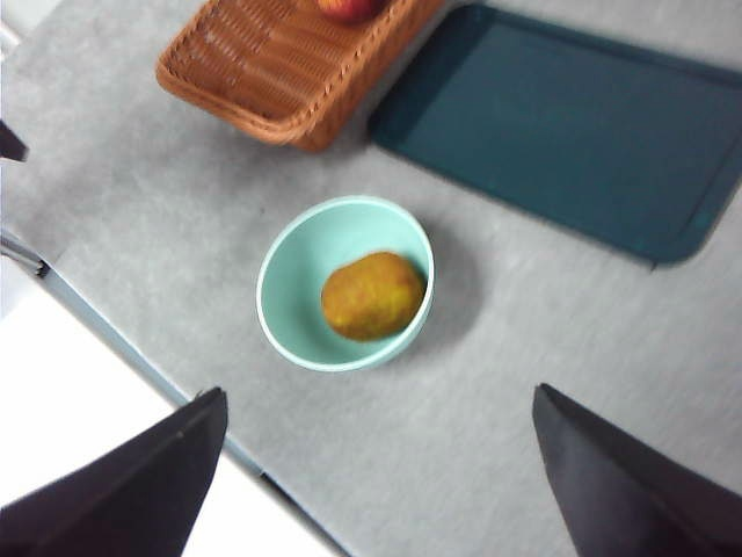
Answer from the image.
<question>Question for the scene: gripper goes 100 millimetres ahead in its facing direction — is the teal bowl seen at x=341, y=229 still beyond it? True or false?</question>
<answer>true</answer>
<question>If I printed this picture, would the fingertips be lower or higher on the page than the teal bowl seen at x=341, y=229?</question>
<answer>lower</answer>
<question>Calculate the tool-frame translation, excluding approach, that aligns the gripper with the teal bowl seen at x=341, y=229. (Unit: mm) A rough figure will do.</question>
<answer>left 28 millimetres / down 32 millimetres</answer>
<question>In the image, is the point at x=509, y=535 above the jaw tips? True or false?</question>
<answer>false</answer>
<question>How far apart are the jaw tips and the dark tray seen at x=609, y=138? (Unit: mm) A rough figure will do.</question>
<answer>~324 millimetres</answer>
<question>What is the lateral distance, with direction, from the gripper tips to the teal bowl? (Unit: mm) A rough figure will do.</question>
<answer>left 28 millimetres</answer>
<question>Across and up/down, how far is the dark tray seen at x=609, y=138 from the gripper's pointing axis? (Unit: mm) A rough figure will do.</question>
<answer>right 162 millimetres / up 29 millimetres</answer>
